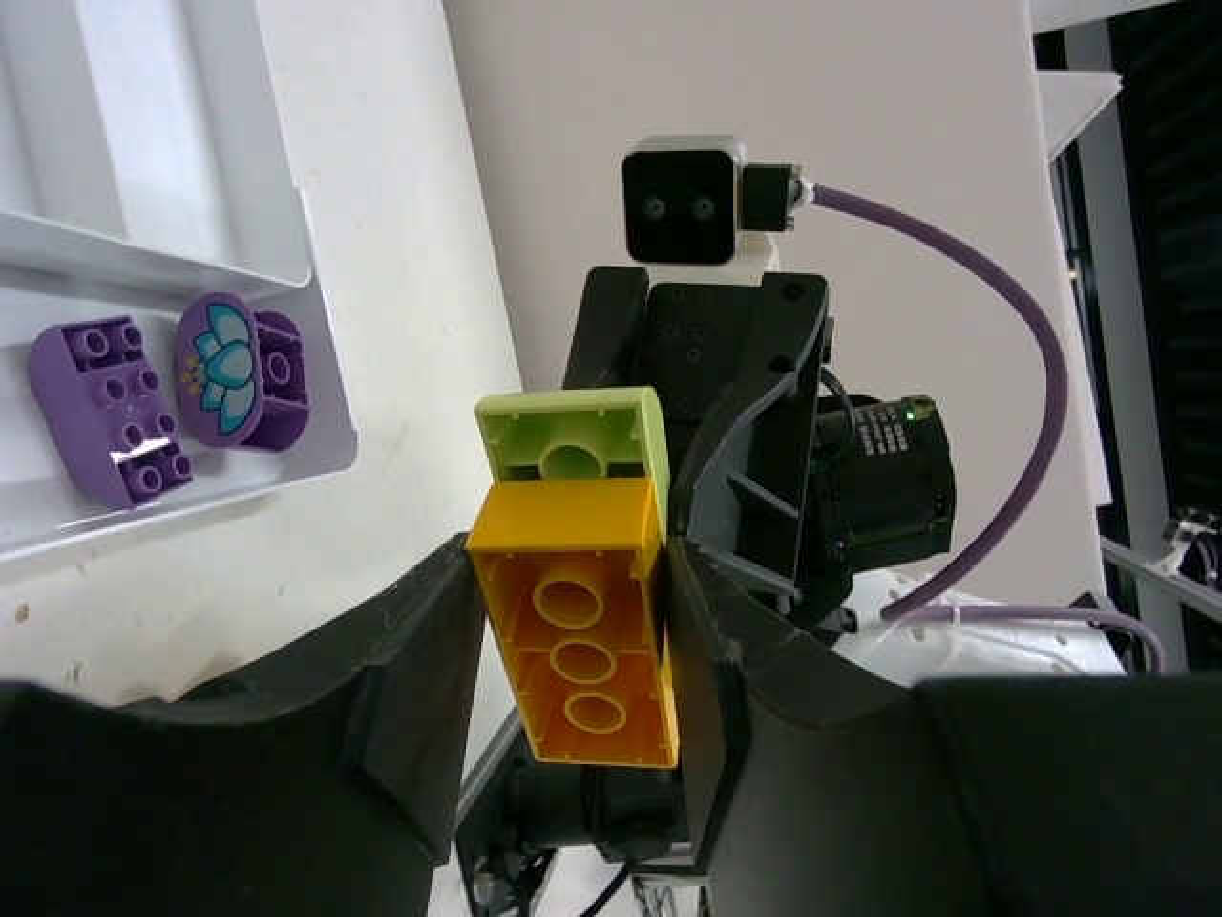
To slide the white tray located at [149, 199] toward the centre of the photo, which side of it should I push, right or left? left
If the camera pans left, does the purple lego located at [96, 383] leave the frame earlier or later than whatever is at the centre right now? later
